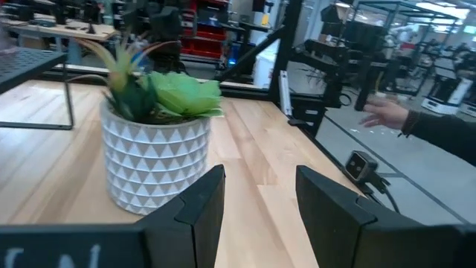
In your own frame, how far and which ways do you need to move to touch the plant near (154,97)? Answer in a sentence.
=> It's 10.0 cm to the left, 0.8 cm up and 15.1 cm forward.
